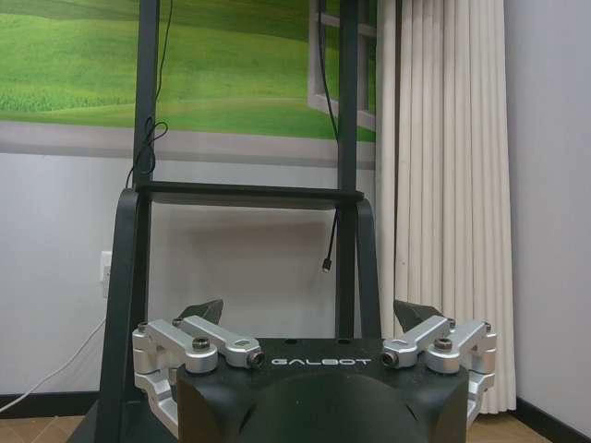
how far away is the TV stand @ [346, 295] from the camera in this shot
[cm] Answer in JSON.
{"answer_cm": 94.0}
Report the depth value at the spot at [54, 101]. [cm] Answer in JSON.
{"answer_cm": 95.5}
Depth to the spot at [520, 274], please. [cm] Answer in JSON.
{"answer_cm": 99.2}
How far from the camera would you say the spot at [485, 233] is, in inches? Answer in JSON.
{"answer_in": 38.3}
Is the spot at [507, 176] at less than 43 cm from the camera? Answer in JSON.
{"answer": false}
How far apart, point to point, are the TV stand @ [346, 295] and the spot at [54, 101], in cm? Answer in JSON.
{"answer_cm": 93.0}
